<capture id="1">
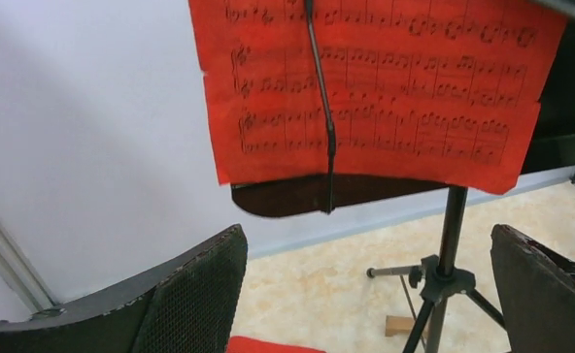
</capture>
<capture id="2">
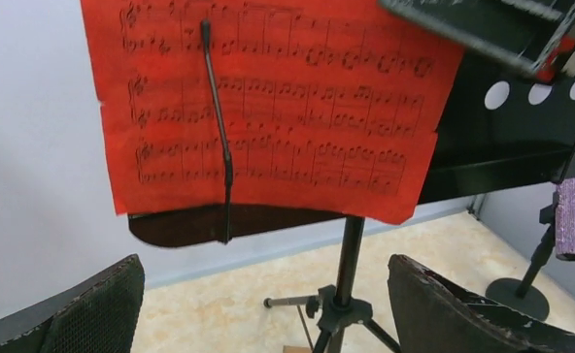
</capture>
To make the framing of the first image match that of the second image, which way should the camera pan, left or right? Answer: Right
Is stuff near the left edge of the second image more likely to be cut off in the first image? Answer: No
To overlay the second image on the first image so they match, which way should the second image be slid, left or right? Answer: Right
